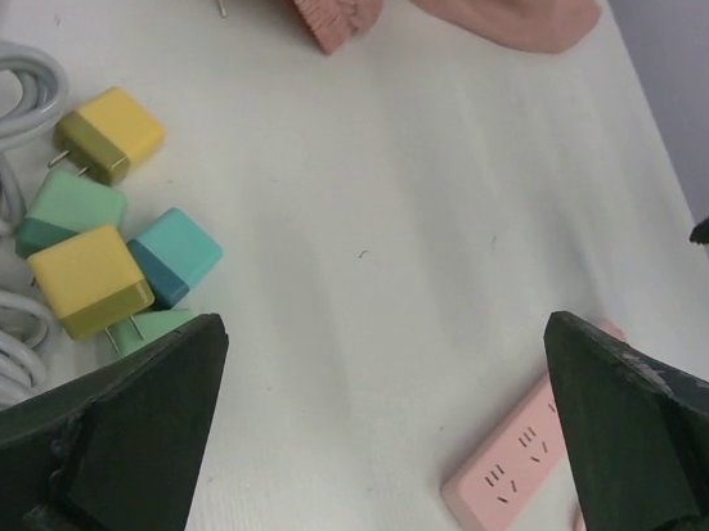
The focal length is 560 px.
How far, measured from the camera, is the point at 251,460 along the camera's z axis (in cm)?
32.5

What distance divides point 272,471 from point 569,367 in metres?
0.244

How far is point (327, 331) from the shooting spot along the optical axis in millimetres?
374

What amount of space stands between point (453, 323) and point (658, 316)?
0.281m

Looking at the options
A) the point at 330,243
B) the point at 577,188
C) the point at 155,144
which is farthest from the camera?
the point at 577,188

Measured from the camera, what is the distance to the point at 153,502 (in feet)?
0.354

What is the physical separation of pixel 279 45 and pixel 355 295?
20.2 centimetres

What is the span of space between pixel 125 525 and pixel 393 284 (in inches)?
12.75

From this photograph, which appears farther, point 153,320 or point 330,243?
point 330,243

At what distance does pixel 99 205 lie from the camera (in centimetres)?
30.2

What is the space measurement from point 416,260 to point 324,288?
8.4 centimetres

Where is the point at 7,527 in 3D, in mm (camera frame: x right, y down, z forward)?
(-41, 31, 68)

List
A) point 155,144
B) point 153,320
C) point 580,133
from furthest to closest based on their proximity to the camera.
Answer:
point 580,133 → point 155,144 → point 153,320

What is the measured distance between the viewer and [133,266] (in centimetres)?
27.7

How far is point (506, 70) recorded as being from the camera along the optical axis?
568 millimetres

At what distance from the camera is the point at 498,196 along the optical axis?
1.643 feet

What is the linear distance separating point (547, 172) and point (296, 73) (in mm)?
272

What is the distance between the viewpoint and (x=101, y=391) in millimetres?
95

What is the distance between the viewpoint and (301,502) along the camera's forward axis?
332 mm

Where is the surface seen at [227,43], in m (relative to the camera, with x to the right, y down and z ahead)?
(-0.092, -0.161, 0.405)

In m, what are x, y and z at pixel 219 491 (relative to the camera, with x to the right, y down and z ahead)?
(-0.073, 0.124, 0.312)

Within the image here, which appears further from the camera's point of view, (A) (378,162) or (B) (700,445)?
(A) (378,162)

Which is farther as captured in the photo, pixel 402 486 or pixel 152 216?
pixel 402 486
